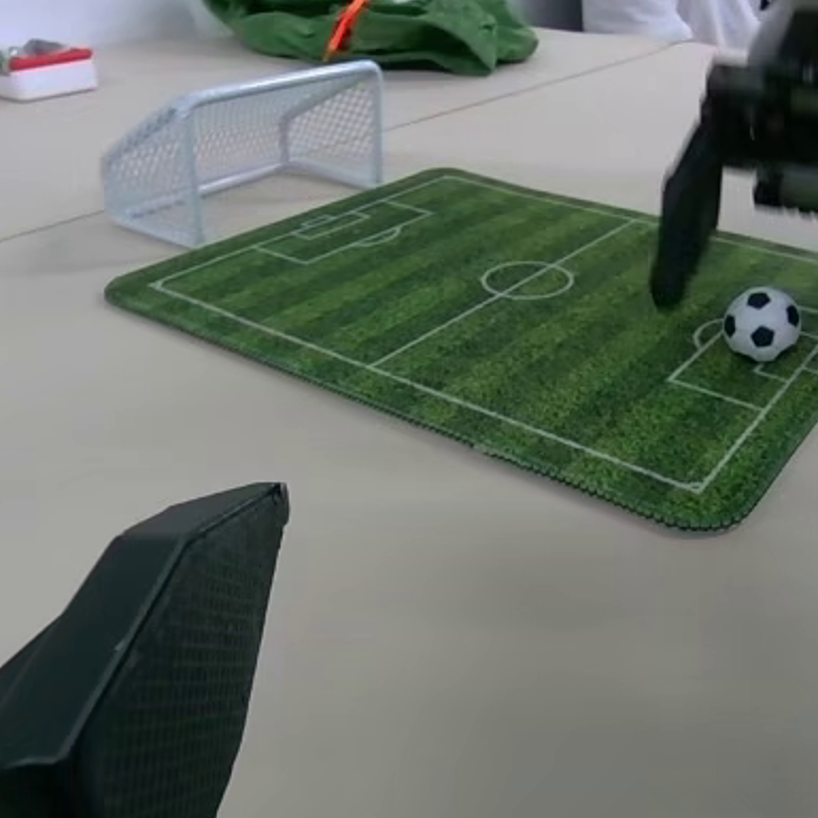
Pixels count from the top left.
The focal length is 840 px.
Q1. Suppose a depth sensor's output is colored so far things are bright and near things are dark. Which of the goal or the ball shows up brighter?
(A) the goal (B) the ball
A1. A

Q2. Which way would a fan aimed from the ball at the goal push the air, left or right as seen by the camera?
(A) left (B) right
A2. A

Q3. A person faces the camera. To push the ball toward the goal, which way should they slide it, their left or right?
(A) left (B) right
A3. B

Q4. In a top-to-bottom list of what's in the photo, would the ball be placed ahead of the goal?
(A) no (B) yes
A4. A

